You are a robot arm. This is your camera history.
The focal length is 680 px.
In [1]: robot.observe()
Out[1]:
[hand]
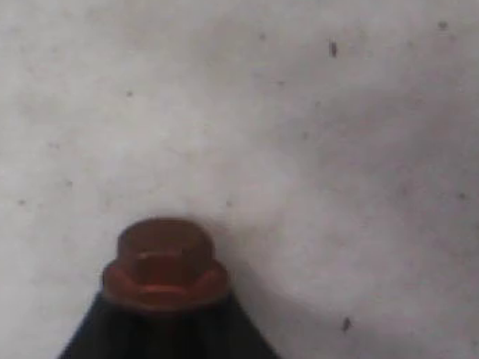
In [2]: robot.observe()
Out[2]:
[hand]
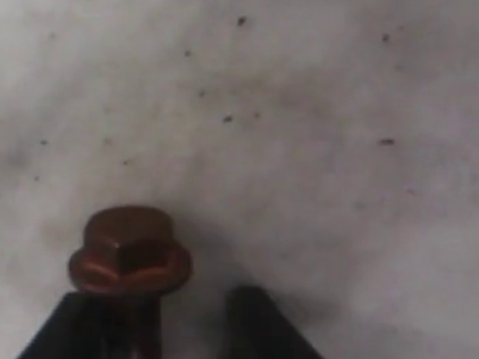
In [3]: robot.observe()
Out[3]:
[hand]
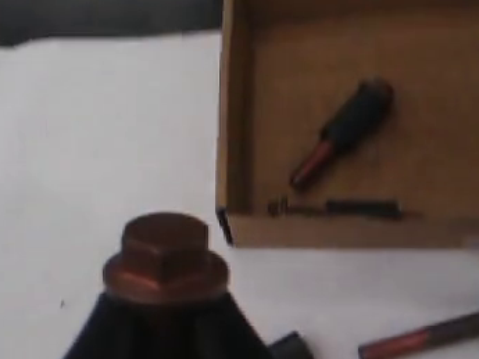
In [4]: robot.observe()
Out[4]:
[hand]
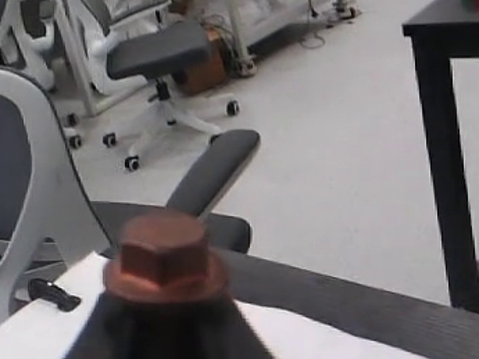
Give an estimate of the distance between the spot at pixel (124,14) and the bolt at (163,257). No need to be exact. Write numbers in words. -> two hundred eighty-six centimetres
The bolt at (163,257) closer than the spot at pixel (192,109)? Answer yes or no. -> yes
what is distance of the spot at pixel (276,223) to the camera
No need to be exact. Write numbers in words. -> two hundred seventeen centimetres
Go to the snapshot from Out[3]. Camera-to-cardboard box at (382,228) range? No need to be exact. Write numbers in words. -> thirty centimetres
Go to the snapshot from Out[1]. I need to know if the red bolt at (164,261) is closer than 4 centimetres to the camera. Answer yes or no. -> no
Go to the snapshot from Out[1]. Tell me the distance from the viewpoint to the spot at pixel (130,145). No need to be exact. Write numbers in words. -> ten centimetres
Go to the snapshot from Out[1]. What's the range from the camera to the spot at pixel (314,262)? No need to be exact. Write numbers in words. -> eleven centimetres
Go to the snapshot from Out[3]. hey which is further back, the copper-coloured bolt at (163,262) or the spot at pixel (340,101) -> the spot at pixel (340,101)
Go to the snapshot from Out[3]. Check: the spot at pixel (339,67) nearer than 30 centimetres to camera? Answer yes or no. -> no
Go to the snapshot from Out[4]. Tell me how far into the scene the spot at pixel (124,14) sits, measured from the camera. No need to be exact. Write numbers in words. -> two hundred eighty-two centimetres
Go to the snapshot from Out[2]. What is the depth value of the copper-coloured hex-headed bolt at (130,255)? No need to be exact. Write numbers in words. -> eleven centimetres
